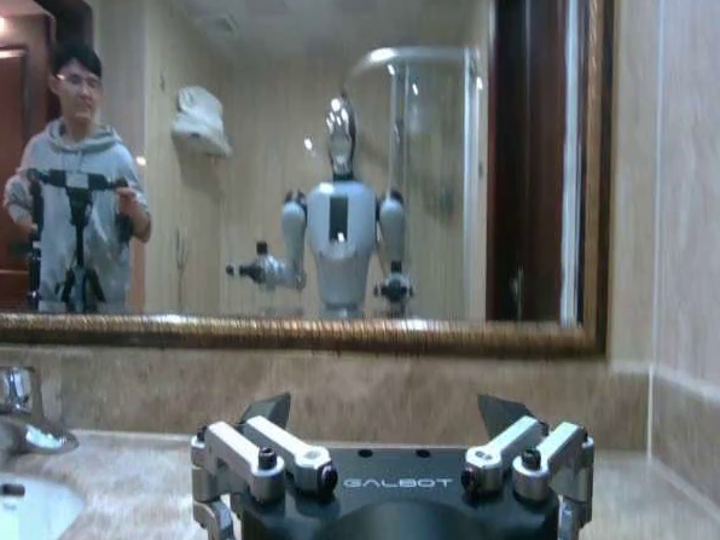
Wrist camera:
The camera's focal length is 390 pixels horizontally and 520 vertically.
Distance of the surface at (46, 232) from the lens? (Unit: feet) Round it. 5
depth from camera for the surface at (631, 143)
(Unit: feet) Round it. 2
How far into the scene is the surface at (697, 139), counting from the camera? (Unit: feet) Round it. 2
Compute the depth of the surface at (574, 346) in camera coordinates. (Unit: feet) Round it. 2
Of the surface at (237, 106) and the surface at (544, 46), which sits deeper in the scene? surface at (237, 106)
